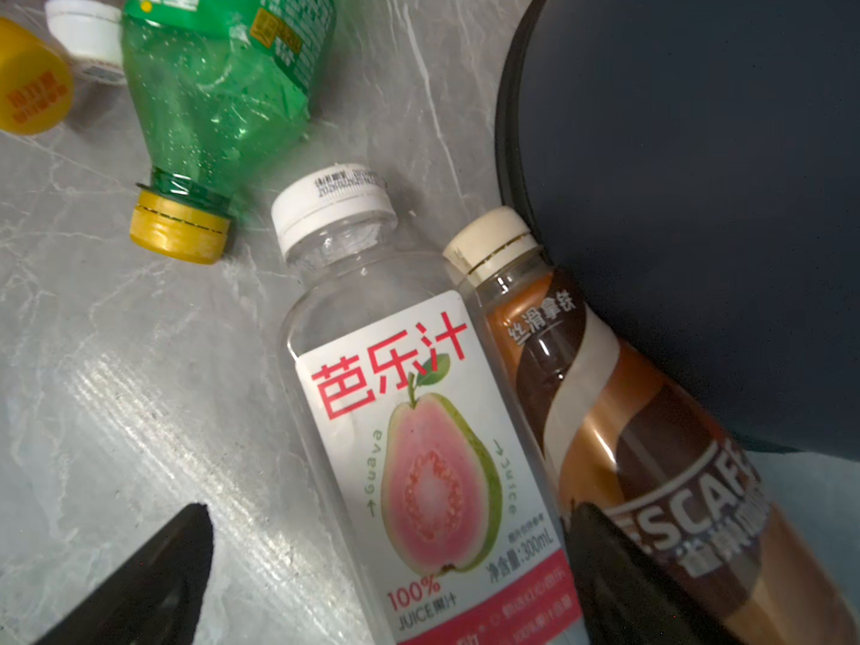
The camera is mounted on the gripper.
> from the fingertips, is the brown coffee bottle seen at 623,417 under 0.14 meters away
yes
